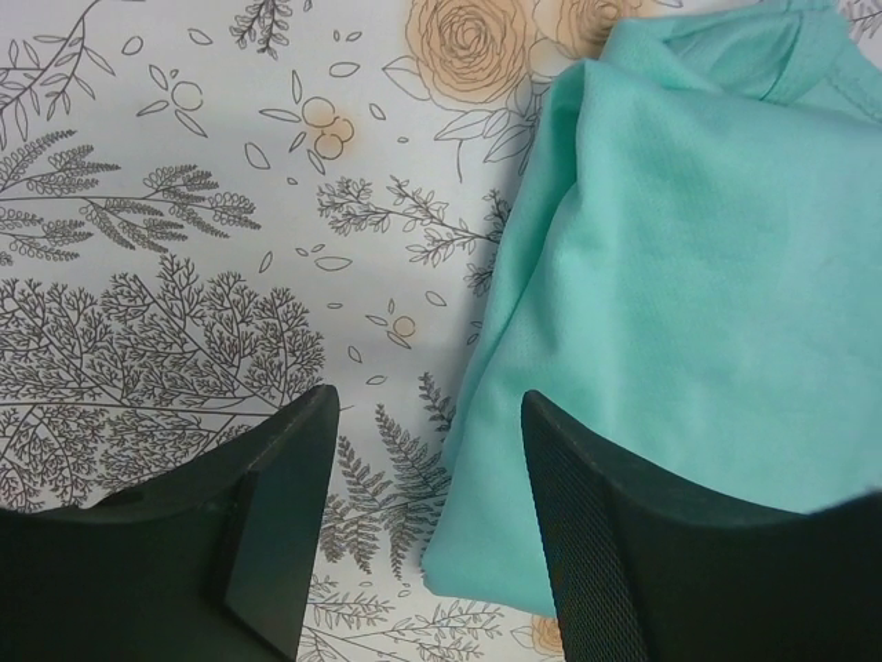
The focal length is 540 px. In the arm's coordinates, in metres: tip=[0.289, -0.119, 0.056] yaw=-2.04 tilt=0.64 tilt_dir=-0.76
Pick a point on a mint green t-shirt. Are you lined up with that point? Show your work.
Mint green t-shirt: pixel (686, 293)
Where the gripper would land, going straight down: (402, 356)
Offset right in the picture ≈ 0.084 m
Offset up in the picture ≈ 0.026 m
Picture right, in the arm's axes = (cos(yaw), sin(yaw)) = (cos(-2.04), sin(-2.04)) = (-0.452, -0.892)
Picture up, in the arm's axes = (-sin(yaw), cos(yaw)) = (0.892, -0.452)
Move = offset right × picture right + offset up × picture up = 0.084 × (-0.452, -0.892) + 0.026 × (0.892, -0.452) = (-0.015, -0.087) m
New position = tip + move = (0.289, -0.119) + (-0.015, -0.087) = (0.274, -0.206) m
Distance to move = √((-0.015)² + (-0.087)²) = 0.088 m
Lined up (within 0.02 m)? 0.088 ≥ 0.02, so no
